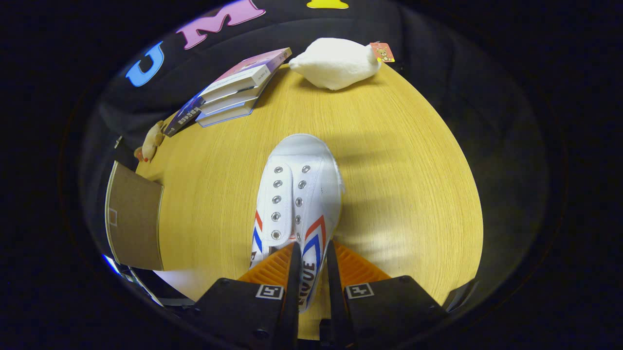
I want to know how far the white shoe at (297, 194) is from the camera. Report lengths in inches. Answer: 5.8
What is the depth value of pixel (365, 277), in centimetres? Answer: 8.1
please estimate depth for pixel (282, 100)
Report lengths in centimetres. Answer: 29.5
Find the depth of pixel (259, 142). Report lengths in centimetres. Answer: 25.1
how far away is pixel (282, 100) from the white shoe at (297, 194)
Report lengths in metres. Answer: 0.264
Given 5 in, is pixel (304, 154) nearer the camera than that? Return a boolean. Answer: false
